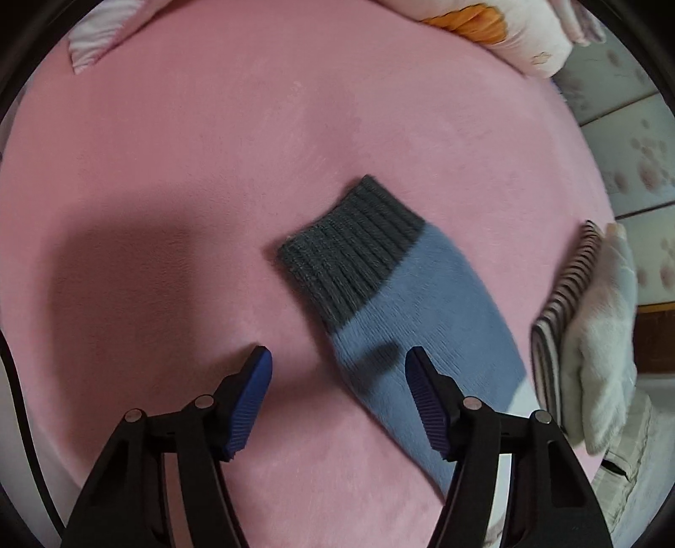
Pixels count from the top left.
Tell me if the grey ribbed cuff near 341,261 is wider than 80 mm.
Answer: no
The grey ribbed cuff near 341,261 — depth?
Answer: 13.9 cm
